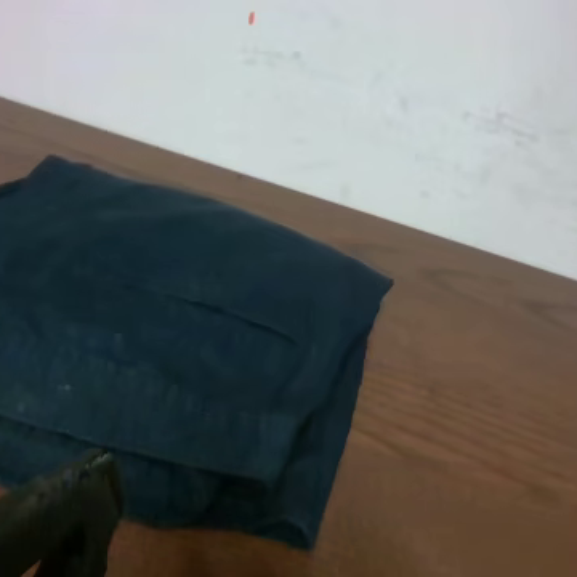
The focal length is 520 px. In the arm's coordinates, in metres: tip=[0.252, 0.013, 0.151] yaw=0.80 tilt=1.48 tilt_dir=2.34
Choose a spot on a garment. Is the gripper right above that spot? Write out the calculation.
Garment: at (101, 313)
Going straight down, the gripper lands: below the picture
Gap right in the picture ≈ -0.113 m
Gap up in the picture ≈ 0.169 m
Picture right, in the arm's axes = (cos(yaw), sin(yaw)) = (cos(0.80), sin(0.80)) = (0.697, 0.717)
Picture up, in the arm's axes = (-sin(yaw), cos(yaw)) = (-0.717, 0.697)
Move = gap right × picture right + gap up × picture up = -0.113 × (0.697, 0.717) + 0.169 × (-0.717, 0.697) = (-0.200, 0.037) m
Goal = tip + move = (0.252, 0.013) + (-0.200, 0.037) = (0.052, 0.050) m
Distance to move = √((-0.200)² + 0.037²) = 0.203 m
Lined up (within 0.02 m)? 0.203 ≥ 0.02, so no
